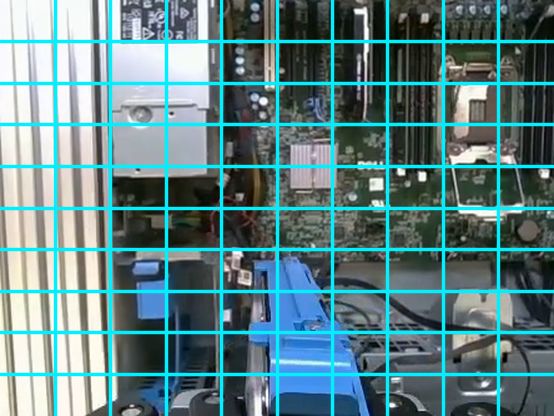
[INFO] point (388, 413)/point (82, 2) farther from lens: point (82, 2)
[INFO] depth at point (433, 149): 47 cm
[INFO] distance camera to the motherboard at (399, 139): 47 cm
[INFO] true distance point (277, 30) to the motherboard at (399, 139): 15 cm
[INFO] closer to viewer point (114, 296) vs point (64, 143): point (114, 296)
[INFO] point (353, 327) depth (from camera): 46 cm
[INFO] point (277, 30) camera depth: 46 cm
